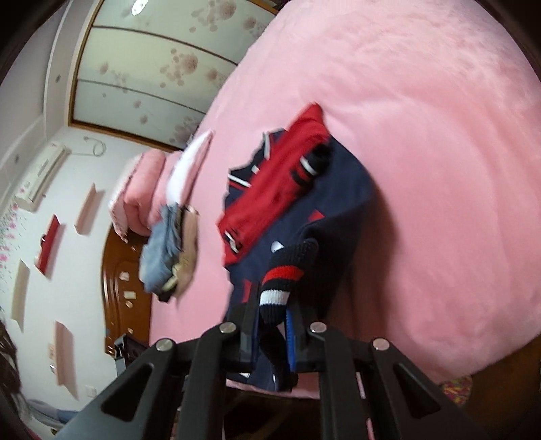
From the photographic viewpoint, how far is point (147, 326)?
119.7 centimetres

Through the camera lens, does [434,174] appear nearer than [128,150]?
Yes

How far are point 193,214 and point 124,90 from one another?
7.311 feet

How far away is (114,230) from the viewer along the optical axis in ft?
4.498

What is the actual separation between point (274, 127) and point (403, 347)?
1.351ft

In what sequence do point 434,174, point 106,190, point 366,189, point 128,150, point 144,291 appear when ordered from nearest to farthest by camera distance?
point 434,174 < point 366,189 < point 144,291 < point 106,190 < point 128,150

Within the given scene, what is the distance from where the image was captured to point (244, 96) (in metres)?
0.663

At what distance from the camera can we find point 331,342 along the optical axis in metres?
0.065

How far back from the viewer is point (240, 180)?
406 mm

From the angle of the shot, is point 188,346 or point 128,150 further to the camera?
point 128,150

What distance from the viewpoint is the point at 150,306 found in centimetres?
129.0

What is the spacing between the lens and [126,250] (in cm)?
137.8

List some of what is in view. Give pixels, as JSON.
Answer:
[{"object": "hem band", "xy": [281, 287]}]

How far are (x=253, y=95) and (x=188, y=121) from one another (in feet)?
6.728

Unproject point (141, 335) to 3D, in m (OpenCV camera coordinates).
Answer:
(-0.932, 0.741, 1.133)

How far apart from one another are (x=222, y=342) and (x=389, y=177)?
18.3 centimetres

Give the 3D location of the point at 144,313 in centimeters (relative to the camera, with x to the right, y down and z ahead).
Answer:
(-93.6, 60.0, 123.3)

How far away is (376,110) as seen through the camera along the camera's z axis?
7.19 inches
